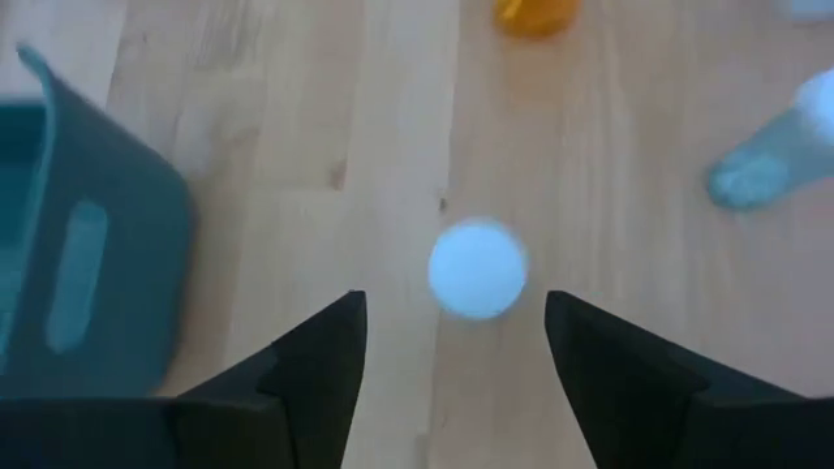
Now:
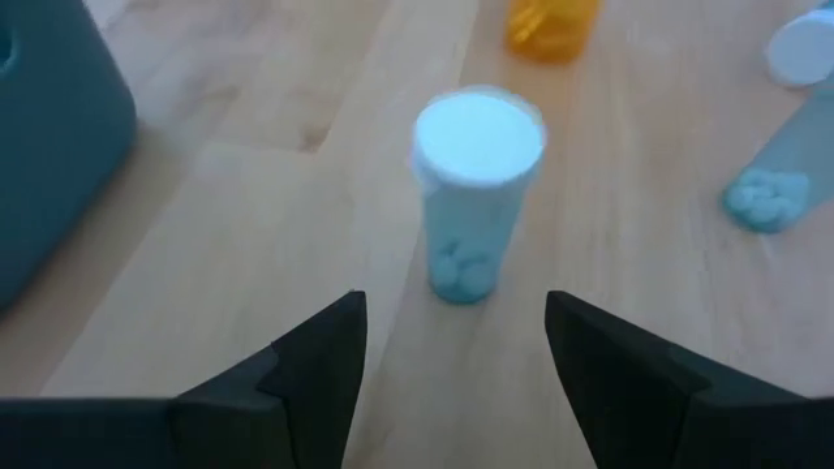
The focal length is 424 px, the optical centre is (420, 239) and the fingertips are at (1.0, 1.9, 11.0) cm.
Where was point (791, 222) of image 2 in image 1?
[767, 202]
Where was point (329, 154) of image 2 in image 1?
[354, 188]
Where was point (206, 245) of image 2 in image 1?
[282, 290]
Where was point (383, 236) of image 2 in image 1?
[415, 260]
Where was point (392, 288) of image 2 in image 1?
[431, 306]
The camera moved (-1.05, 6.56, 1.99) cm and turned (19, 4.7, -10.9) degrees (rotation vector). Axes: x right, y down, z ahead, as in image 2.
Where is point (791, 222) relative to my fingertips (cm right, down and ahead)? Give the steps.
In image 1: (767, 202)
Lens distortion: small
Corrected for the turn = (767, 202) rotated by (-19, -4.7, 10.9) degrees = (716, 406)
Disparity in y = 406 − 222 = 184 px
Pixels from centre = 406 − 239 = 167 px
Depth = (focal length × move down − pixels from centre × move ahead) / disparity = (424 × 6.56 − 167 × 1.99) / 184 = (2781.44 − 332.33) / 184 = 2449.11 / 184 = 13.3 cm
Right of the camera ≈ 11.8 cm
Down from the camera ≈ -0.5 cm
From the fingertips = (right, down, depth) − fingertips = (11.8, -0.5, 13.3) − (1.0, 1.9, 11.0) = (10.8, -2.4, 2.3) cm
Between the fingers? no
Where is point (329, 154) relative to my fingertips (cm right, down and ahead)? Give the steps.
In image 1: (354, 188)
Lens distortion: small
Corrected for the turn = (354, 188) rotated by (-19, -4.7, 10.9) degrees = (314, 314)
Disparity in y = 314 − 154 = 160 px
Pixels from centre = 314 − 239 = 75 px
Depth = (focal length × move down − pixels from centre × move ahead) / disparity = (424 × 6.56 − 75 × 1.99) / 160 = (2781.44 − 149.25) / 160 = 2632.19 / 160 = 16.5 cm
Right of the camera = (x − centre x) × depth / focal length = (329 − 420) × 16.5 / 424 = -3.5 cm
Down from the camera = (y − centre y) × depth / focal length = (154 − 239) × 16.5 / 424 = -3.3 cm
From the fingertips = (right, down, depth) − fingertips = (-3.5, -3.3, 16.5) − (1.0, 1.9, 11.0) = (-4.5, -5.2, 5.5) cm
Between the fingers? no
